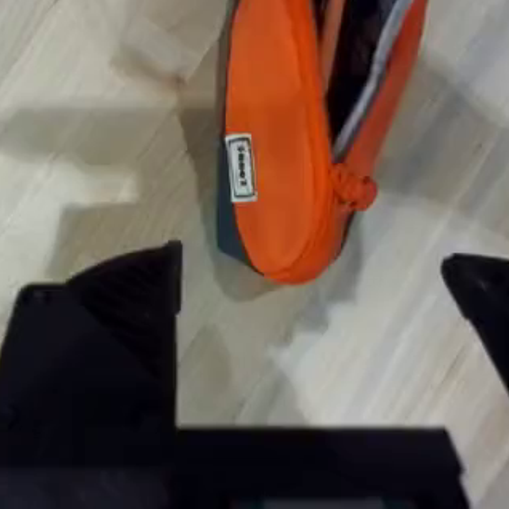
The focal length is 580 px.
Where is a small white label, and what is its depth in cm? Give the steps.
Pixel: (239, 141)
Edges: (238, 134), (244, 201)
Apparent size = sqrt((244 - 238)^2 + (201 - 134)^2) = 67 px
Real size ≈ 3.8 cm
Depth = focal length * real size / apparent size = 580 * 3.8 / 67 = 32.9 cm
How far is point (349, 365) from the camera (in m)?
0.38
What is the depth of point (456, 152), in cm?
38.4
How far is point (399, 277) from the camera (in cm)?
38.2
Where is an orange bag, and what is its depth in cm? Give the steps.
Pixel: (295, 157)
Edges: (227, 70), (392, 115)
Apparent size = sqrt((392 - 227)^2 + (115 - 70)^2) = 171 px
Real size ≈ 9.5 cm
Depth = focal length * real size / apparent size = 580 * 9.5 / 171 = 32.2 cm
